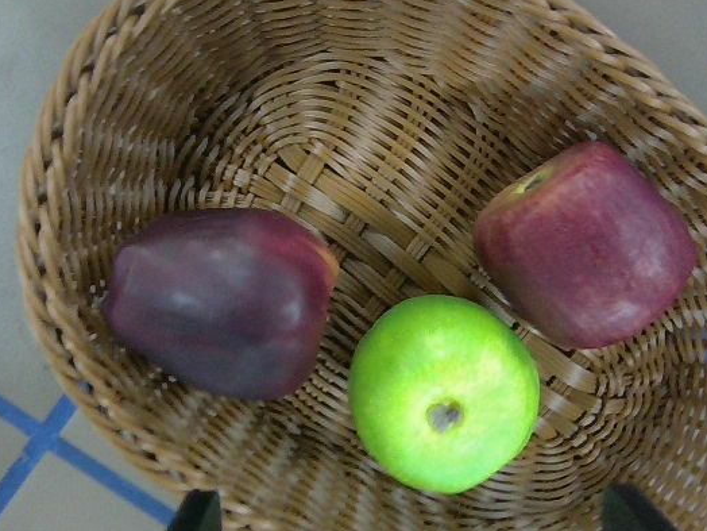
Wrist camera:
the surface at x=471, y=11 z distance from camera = 243mm
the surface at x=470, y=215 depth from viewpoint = 292mm
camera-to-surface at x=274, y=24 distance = 257mm
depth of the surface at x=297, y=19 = 257mm
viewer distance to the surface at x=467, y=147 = 288mm
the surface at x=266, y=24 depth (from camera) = 256mm
